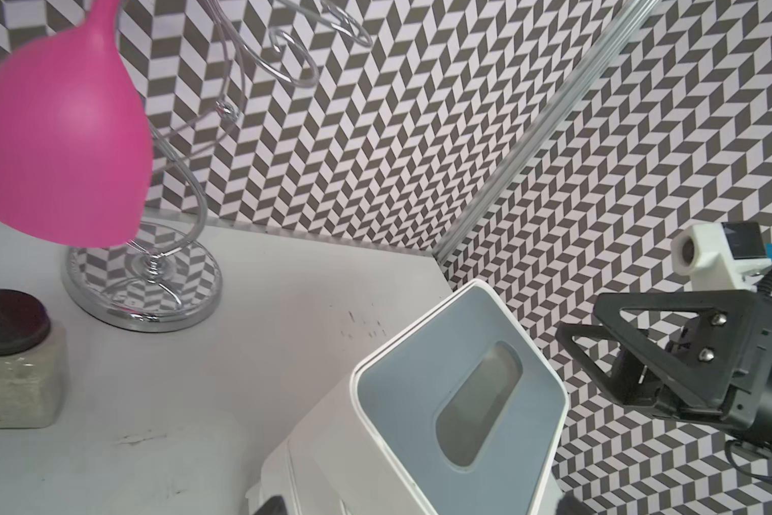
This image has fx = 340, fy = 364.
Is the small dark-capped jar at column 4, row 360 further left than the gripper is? yes
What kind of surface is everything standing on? A scuffed white tabletop
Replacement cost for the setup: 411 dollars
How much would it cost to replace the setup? Replacing the setup would cost 411 dollars.
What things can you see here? Pink goblet, curly metal stand, dark-lidded jar, white box with grey top, black robot gripper
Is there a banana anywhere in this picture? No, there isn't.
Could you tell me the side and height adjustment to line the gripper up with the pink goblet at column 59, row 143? 19.1 cm to the left, 7.9 cm up
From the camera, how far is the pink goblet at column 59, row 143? 19.0 cm
